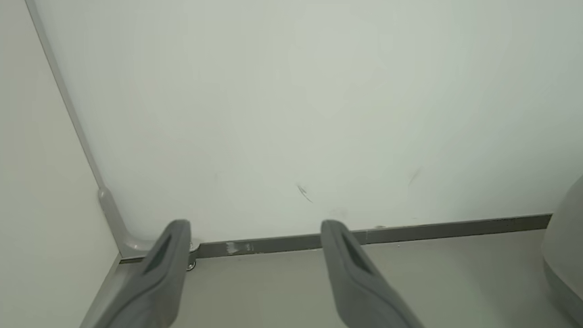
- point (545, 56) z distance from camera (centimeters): 76.7
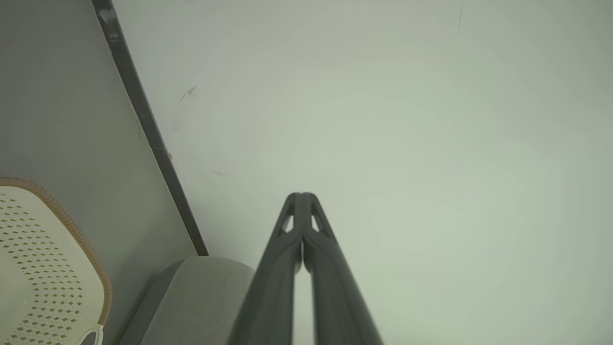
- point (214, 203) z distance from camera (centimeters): 76.4
